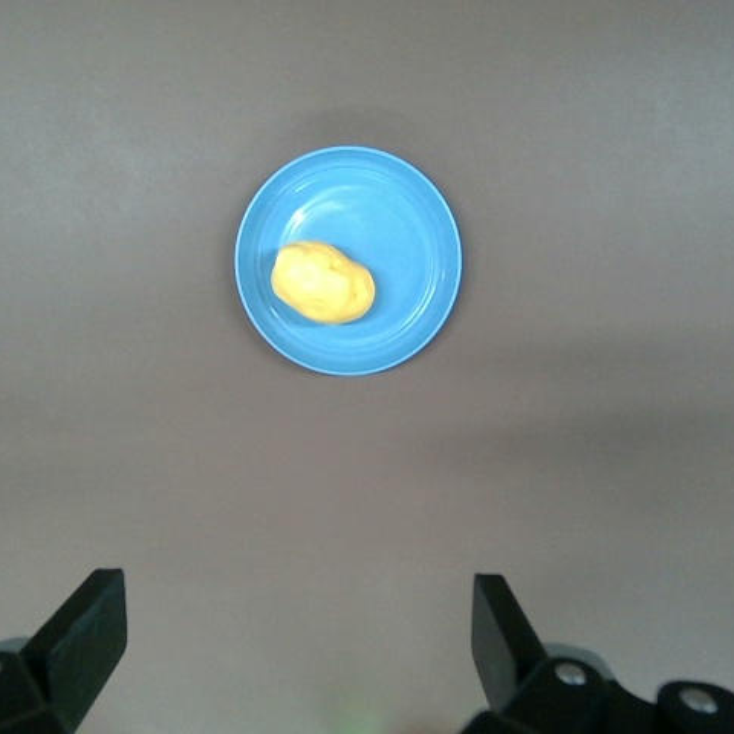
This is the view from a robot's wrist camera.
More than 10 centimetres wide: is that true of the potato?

no

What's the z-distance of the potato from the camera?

49 centimetres

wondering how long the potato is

9 centimetres

